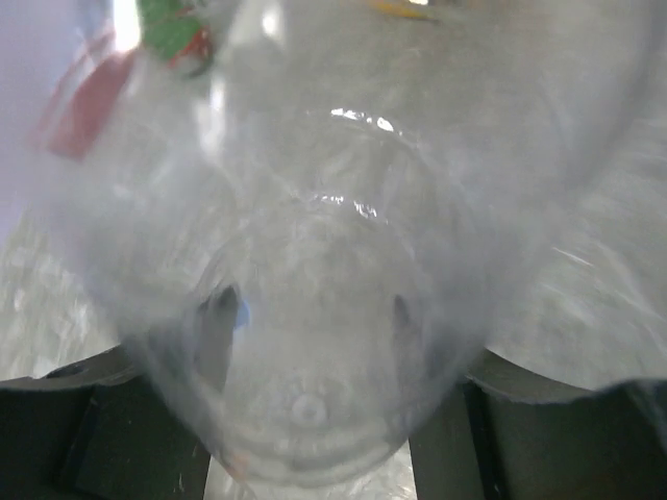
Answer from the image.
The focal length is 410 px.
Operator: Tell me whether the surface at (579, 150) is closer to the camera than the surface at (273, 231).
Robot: yes
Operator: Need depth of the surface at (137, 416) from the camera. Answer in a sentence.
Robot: The depth is 8 cm.
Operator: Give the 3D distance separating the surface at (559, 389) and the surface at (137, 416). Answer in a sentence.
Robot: It's about 8 cm.
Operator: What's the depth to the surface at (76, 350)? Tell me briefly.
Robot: Somewhere near 38 cm.
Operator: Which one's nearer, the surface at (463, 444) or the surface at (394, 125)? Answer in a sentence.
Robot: It's the surface at (463, 444).
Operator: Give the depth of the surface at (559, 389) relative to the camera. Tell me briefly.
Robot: Depth: 7 cm.
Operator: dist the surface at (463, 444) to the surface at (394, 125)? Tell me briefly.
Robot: About 27 cm.
